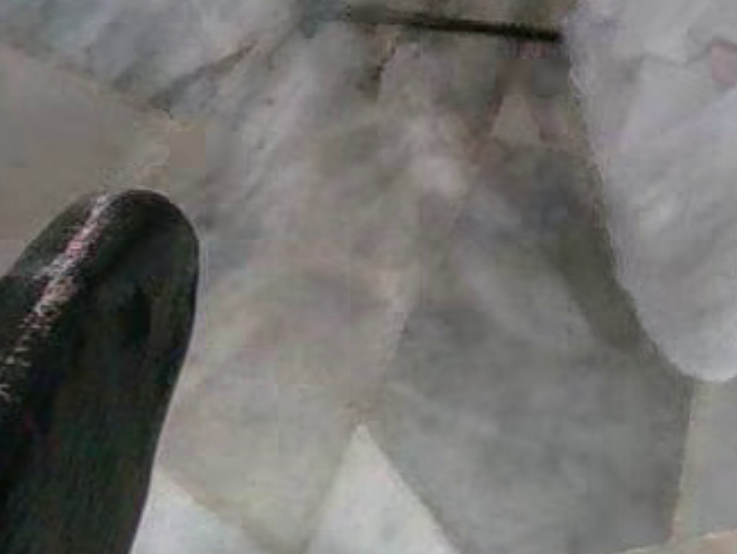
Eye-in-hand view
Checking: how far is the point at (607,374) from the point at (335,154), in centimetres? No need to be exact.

about 38 centimetres

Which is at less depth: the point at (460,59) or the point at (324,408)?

the point at (324,408)

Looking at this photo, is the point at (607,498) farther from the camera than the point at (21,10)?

no

